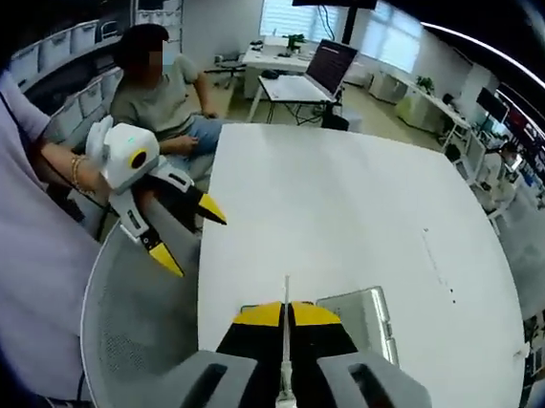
* **estimated depth of the table at 340,219 (inches):** 18
* **pixel 315,108 camera distance (inches):** 101
* **pixel 313,92 to the table at 340,219 straight line (inches):** 23
* **pixel 278,76 vs pixel 313,92 closest:** pixel 313,92
* **measured distance pixel 269,228 to pixel 370,208 (inches):** 11
* **pixel 269,228 z-depth (inches):** 17
* **distant one of pixel 370,208, pixel 188,144:** pixel 188,144
* **pixel 282,186 observed depth (inches):** 20
